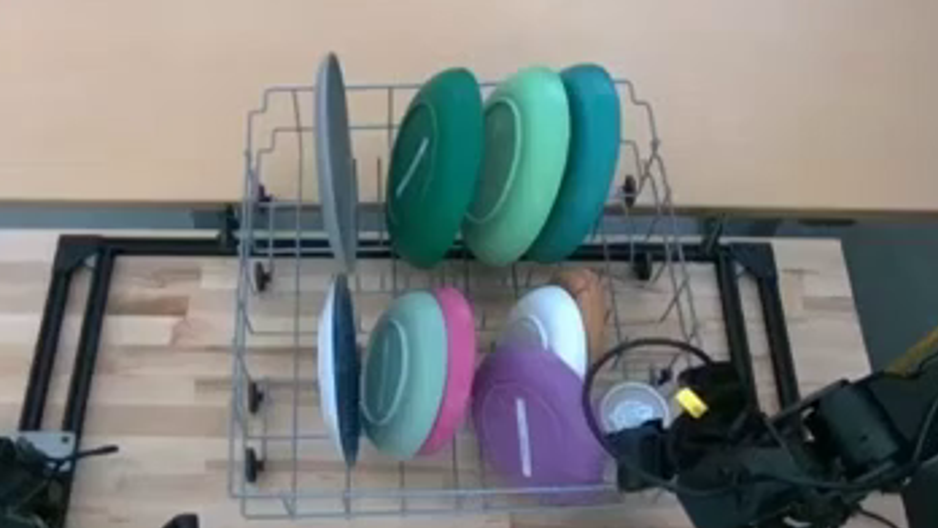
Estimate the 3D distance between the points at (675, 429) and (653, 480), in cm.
10.5
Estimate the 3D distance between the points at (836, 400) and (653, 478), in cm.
16.2
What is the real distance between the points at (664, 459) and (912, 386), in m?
0.198
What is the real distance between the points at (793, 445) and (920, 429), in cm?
8.9
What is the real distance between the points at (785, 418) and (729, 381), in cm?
9.4
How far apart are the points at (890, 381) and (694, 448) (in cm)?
16.7
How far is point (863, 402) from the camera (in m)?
0.644
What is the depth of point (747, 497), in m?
0.637
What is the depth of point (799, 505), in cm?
69.6
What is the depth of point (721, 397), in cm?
74.9
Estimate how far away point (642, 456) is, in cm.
73.1
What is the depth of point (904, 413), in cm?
64.4
